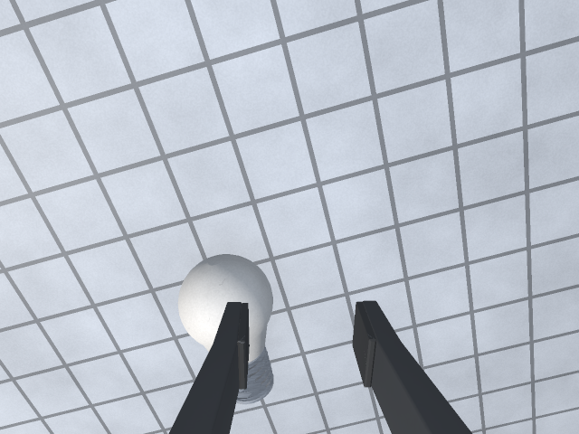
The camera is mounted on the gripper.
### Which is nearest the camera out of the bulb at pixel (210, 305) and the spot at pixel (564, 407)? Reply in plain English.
In this photo, of the bulb at pixel (210, 305) and the spot at pixel (564, 407), the one closer to the camera is the bulb at pixel (210, 305).

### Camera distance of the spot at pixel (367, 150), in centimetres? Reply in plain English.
Measured from the camera, the spot at pixel (367, 150) is 19cm away.

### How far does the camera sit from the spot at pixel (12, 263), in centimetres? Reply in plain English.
The depth of the spot at pixel (12, 263) is 20cm.

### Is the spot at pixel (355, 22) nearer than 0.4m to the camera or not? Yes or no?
yes

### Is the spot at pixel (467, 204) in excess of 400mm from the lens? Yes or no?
no

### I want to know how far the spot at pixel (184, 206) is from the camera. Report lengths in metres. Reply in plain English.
From the lens, the spot at pixel (184, 206) is about 0.20m away.

